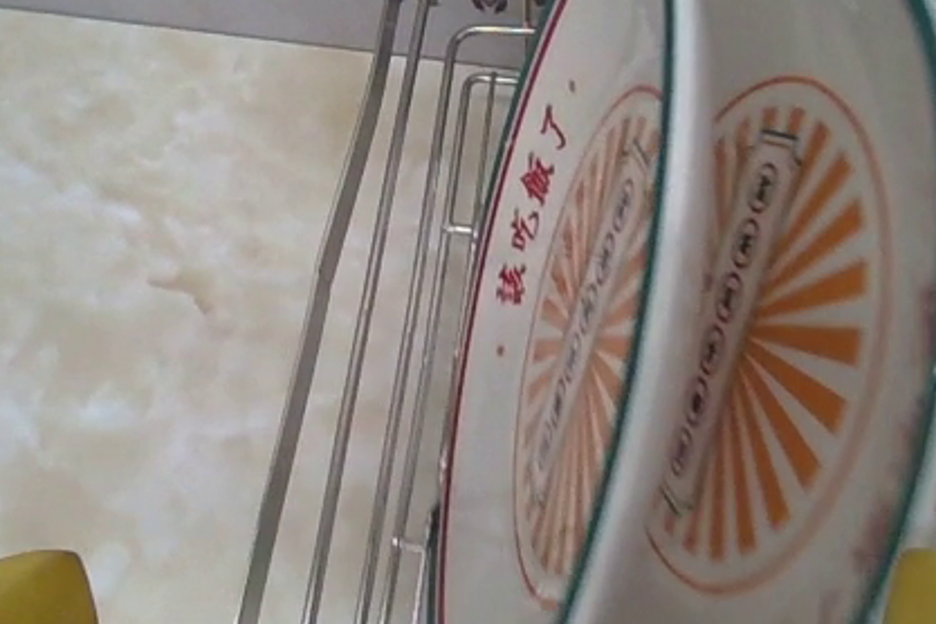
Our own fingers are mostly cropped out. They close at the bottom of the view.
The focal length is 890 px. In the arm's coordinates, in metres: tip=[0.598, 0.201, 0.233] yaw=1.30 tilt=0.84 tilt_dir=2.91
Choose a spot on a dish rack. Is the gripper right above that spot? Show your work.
Dish rack: pixel (371, 274)
Spot straight below the gripper: (519, 615)
Error right in the picture ~ -0.053 m
Error up in the picture ~ 0.120 m
Picture right, in the arm's axes = (cos(yaw), sin(yaw)) = (cos(1.30), sin(1.30)) = (0.267, 0.964)
Picture up, in the arm's axes = (-sin(yaw), cos(yaw)) = (-0.964, 0.267)
Move = error right * picture right + error up * picture up = -0.053 * (0.267, 0.964) + 0.120 * (-0.964, 0.267) = (-0.130, -0.019) m
New position = tip + move = (0.598, 0.201) + (-0.130, -0.019) = (0.468, 0.182) m
Length of the move = sqrt((-0.130)**2 + (-0.019)**2) = 0.131 m
Lined up (within 0.02 m)? 0.131 >= 0.02, so no
